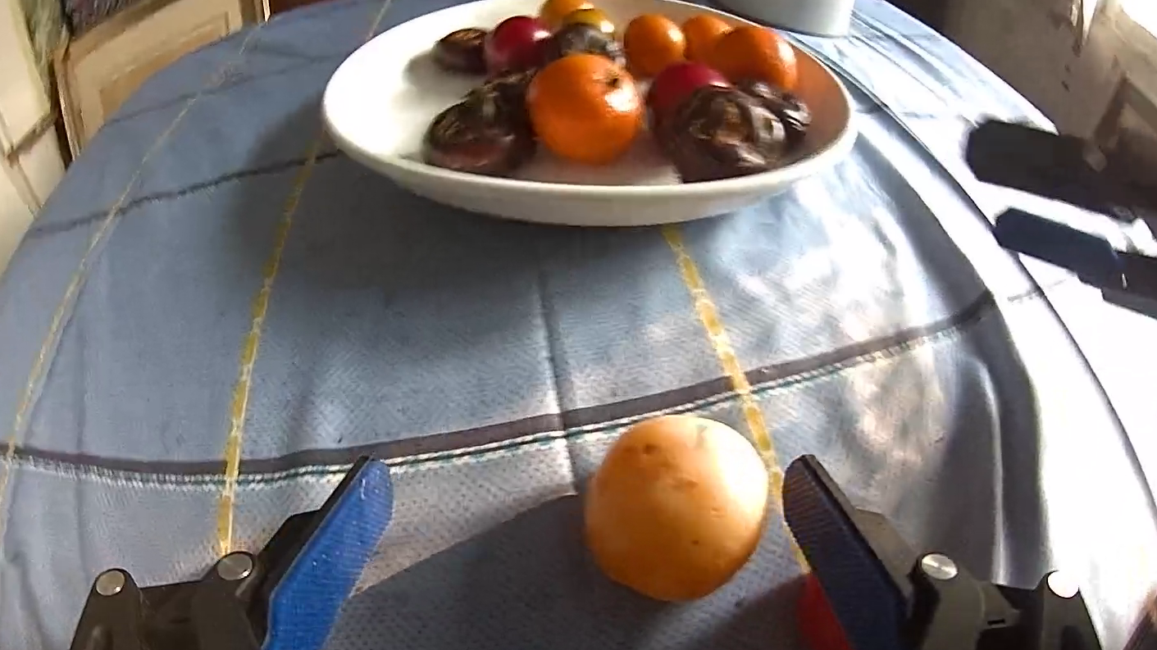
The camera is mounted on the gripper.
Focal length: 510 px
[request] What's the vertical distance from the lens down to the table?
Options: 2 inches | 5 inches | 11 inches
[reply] 5 inches
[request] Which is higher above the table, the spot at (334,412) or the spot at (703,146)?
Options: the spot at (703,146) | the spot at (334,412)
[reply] the spot at (703,146)
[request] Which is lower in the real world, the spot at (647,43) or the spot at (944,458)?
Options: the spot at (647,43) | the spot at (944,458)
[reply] the spot at (944,458)
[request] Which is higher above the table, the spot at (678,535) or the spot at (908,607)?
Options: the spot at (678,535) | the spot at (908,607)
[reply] the spot at (908,607)
